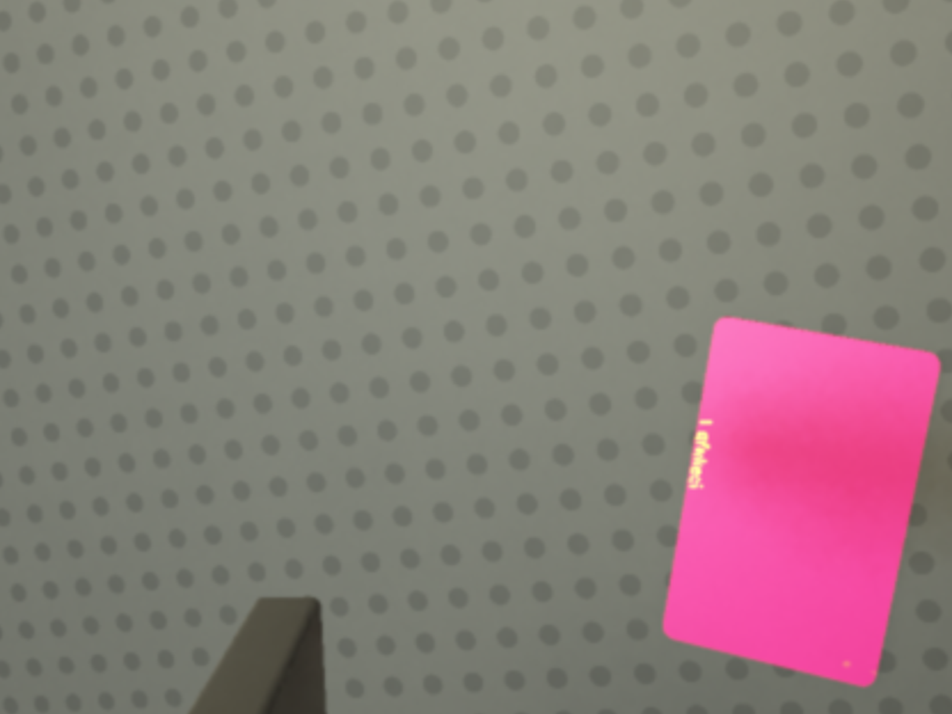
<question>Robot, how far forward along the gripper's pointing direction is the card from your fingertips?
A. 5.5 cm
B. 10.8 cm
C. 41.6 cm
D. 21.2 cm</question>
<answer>B</answer>
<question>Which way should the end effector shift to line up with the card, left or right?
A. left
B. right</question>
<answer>B</answer>
